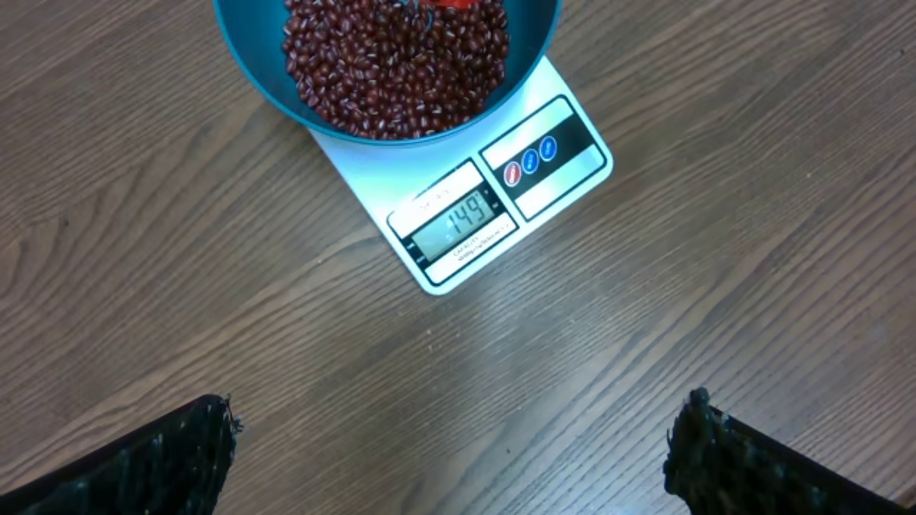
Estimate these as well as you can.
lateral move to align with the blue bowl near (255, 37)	107 millimetres to the left.
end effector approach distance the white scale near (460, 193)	217 millimetres.
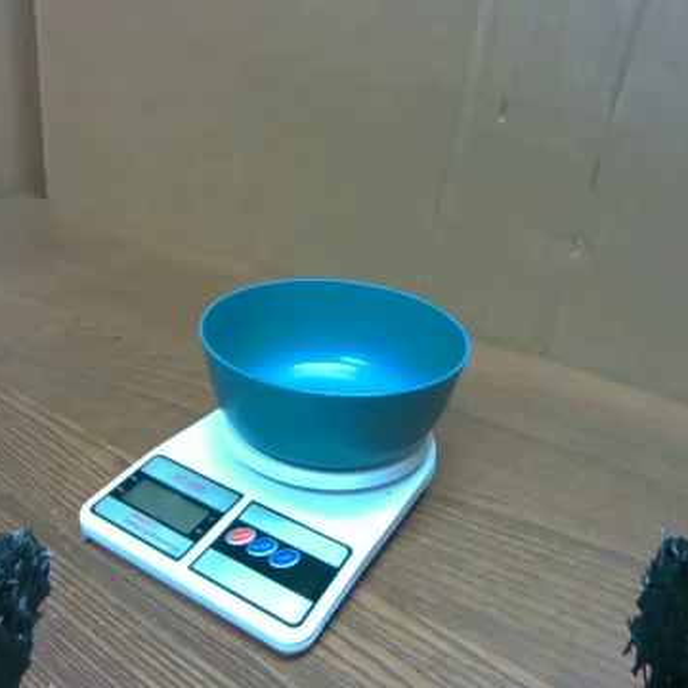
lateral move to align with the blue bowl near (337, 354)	12 millimetres to the left.
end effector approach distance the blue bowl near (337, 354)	348 millimetres.
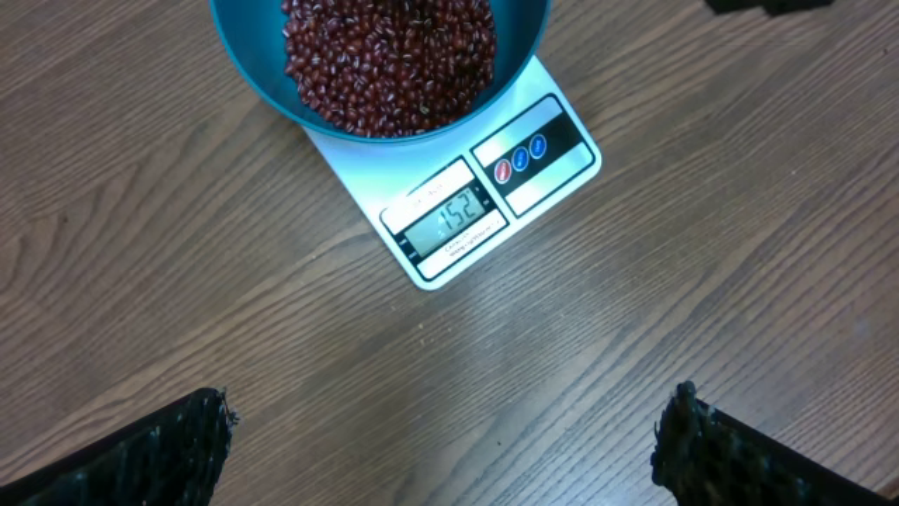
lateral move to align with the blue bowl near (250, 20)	109 millimetres to the left.
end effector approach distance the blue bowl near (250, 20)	206 millimetres.
